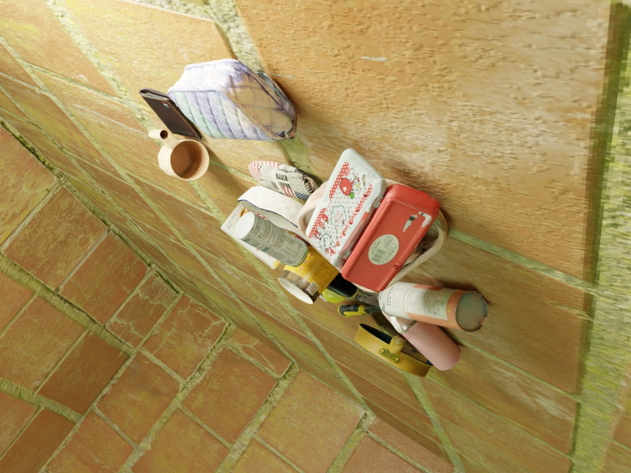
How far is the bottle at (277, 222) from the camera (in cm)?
129.3
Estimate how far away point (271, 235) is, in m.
1.15
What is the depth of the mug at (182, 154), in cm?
125.4
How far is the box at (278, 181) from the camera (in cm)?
106.4
